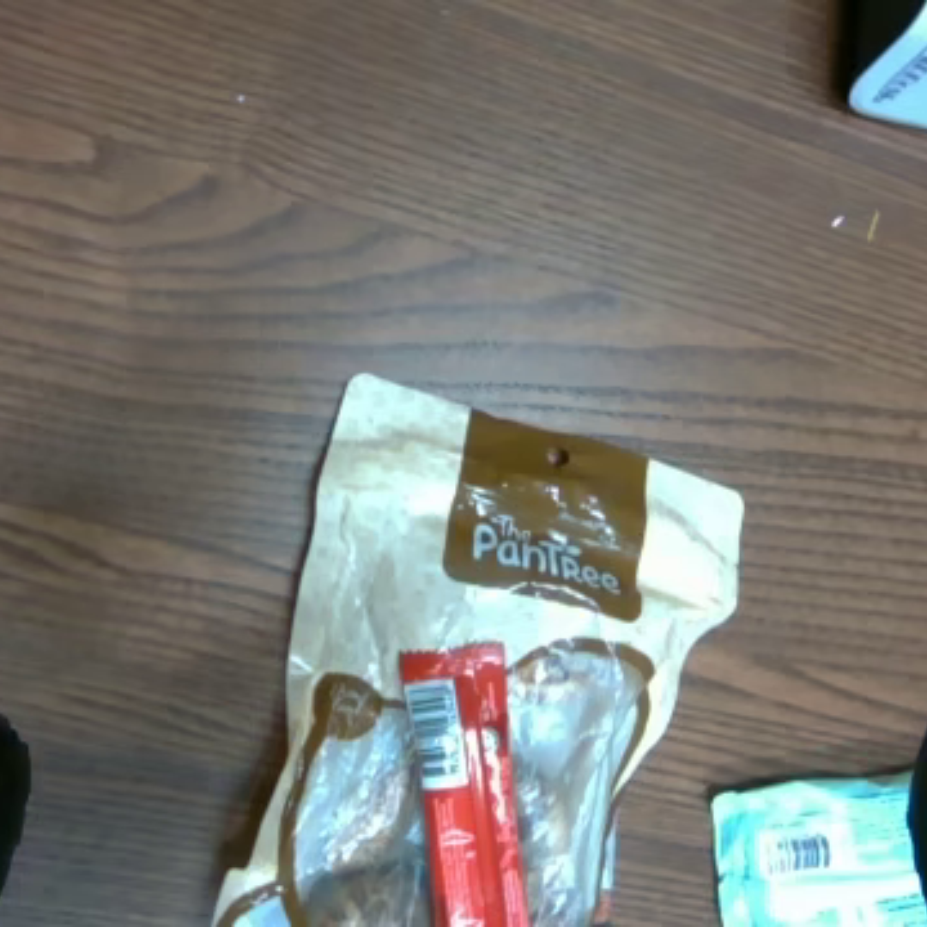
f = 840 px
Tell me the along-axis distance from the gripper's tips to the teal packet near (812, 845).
About 147 millimetres.
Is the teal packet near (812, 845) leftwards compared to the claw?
No.
